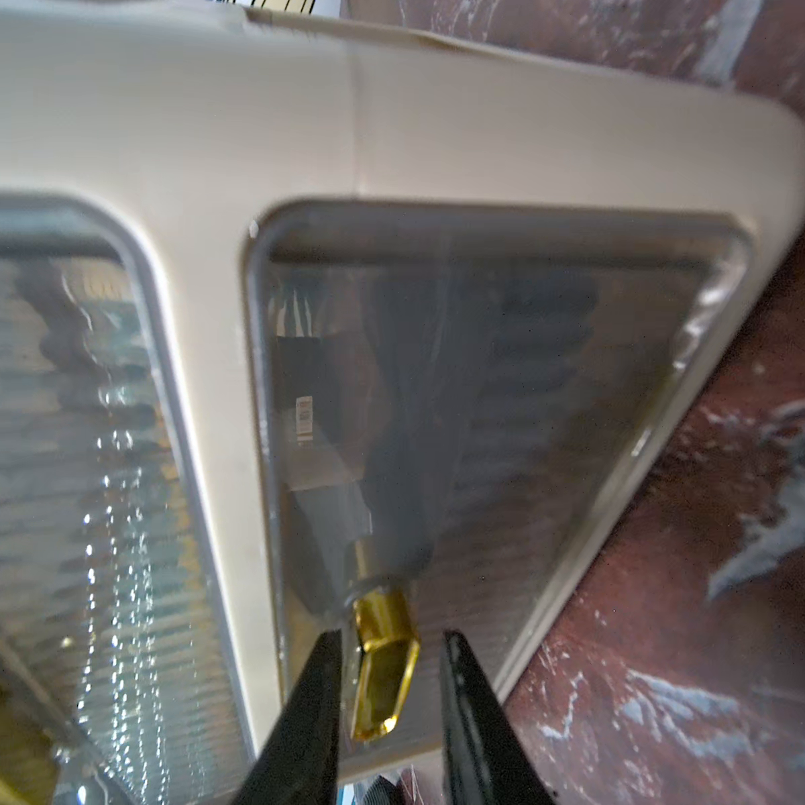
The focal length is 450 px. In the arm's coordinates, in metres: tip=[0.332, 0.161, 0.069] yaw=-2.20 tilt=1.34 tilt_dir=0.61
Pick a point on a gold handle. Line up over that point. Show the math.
Gold handle: pixel (382, 670)
Going straight down, the gripper lands at: (388, 653)
Gap right in the picture ≈ 0.001 m
Gap up in the picture ≈ -0.002 m
Picture right, in the arm's axes = (cos(yaw), sin(yaw)) = (cos(-2.20), sin(-2.20)) = (-0.589, -0.808)
Picture up, in the arm's axes = (-sin(yaw), cos(yaw)) = (0.808, -0.589)
Move = gap right × picture right + gap up × picture up = 0.001 × (-0.589, -0.808) + (-0.002) × (0.808, -0.589) = (-0.002, 0.000) m
New position = tip + move = (0.332, 0.161) + (-0.002, 0.000) = (0.330, 0.161) m
Length of the move = √((-0.002)² + 0.000²) = 0.002 m
Lined up before the move (within 0.02 m)? 0.002 < 0.02, so yes
